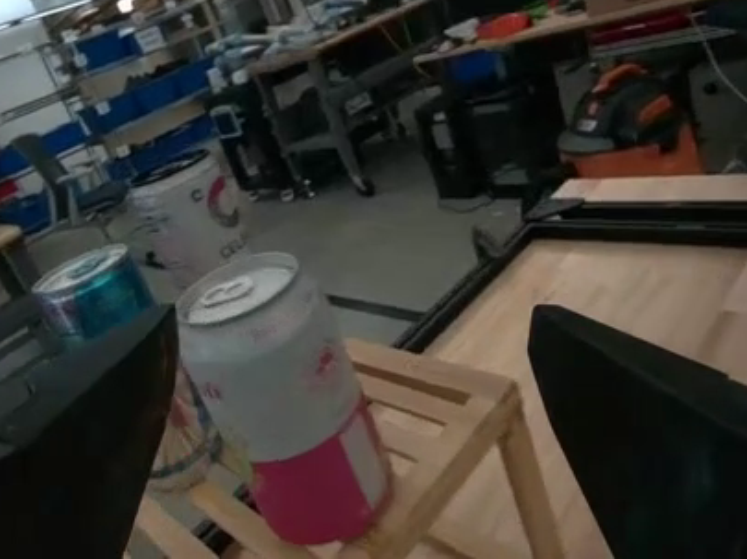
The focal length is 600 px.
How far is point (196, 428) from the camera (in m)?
0.33
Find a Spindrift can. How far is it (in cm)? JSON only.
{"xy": [93, 294], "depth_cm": 29.3}
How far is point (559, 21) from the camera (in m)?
2.77
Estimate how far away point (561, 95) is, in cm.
328.8
